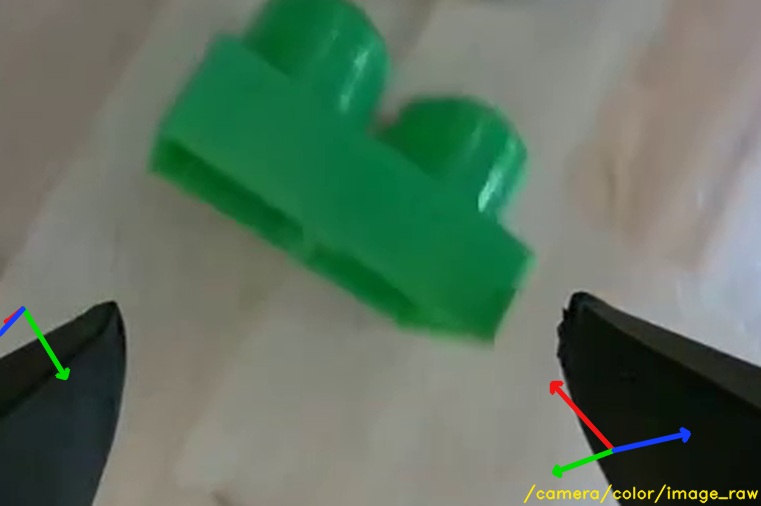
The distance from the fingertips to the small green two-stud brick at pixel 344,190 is 2.5 centimeters.
